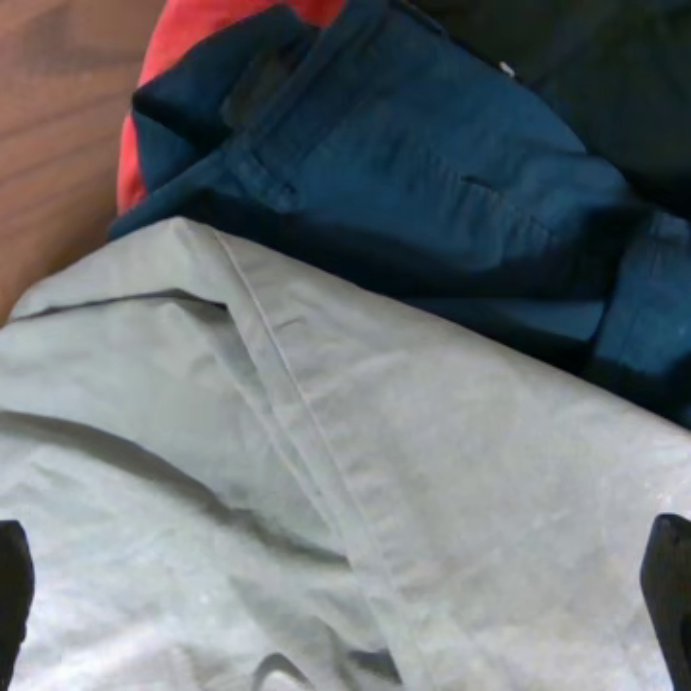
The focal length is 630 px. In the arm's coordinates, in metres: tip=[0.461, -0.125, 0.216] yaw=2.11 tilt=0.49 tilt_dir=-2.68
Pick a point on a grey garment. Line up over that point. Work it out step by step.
Grey garment: at (334, 501)
Where the gripper would land: (317, 464)
Offset right in the picture ≈ 0.006 m
Offset up in the picture ≈ -0.014 m
Picture right, in the arm's axes = (cos(yaw), sin(yaw)) = (cos(2.11), sin(2.11)) = (-0.513, 0.858)
Picture up, in the arm's axes = (-sin(yaw), cos(yaw)) = (-0.858, -0.513)
Move = offset right × picture right + offset up × picture up = 0.006 × (-0.513, 0.858) + (-0.014) × (-0.858, -0.513) = (0.009, 0.012) m
Target = tip + move = (0.461, -0.125) + (0.009, 0.012) = (0.470, -0.113) m
Distance to move = √(0.009² + 0.012²) = 0.015 m
Lined up to begin with (within 0.02 m)? 0.015 < 0.02, so yes
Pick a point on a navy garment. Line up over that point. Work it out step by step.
Navy garment: at (340, 142)
Where the gripper would land: (317, 464)
Offset right in the picture ≈ 0.008 m
Offset up in the picture ≈ 0.130 m
Picture right, in the arm's axes = (cos(yaw), sin(yaw)) = (cos(2.11), sin(2.11)) = (-0.513, 0.858)
Picture up, in the arm's axes = (-sin(yaw), cos(yaw)) = (-0.858, -0.513)
Move = offset right × picture right + offset up × picture up = 0.008 × (-0.513, 0.858) + 0.130 × (-0.858, -0.513) = (-0.116, -0.060) m
Target = tip + move = (0.461, -0.125) + (-0.116, -0.060) = (0.345, -0.185) m
Distance to move = √((-0.116)² + (-0.060)²) = 0.131 m
Lined up to begin with (within 0.02 m)? 0.131 ≥ 0.02, so no
